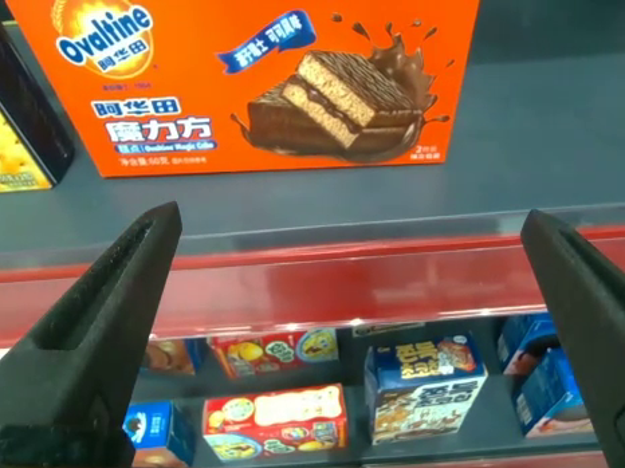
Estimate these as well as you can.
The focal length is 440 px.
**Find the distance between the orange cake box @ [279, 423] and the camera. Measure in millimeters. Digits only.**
423

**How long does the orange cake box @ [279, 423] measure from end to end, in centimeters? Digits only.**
13.6

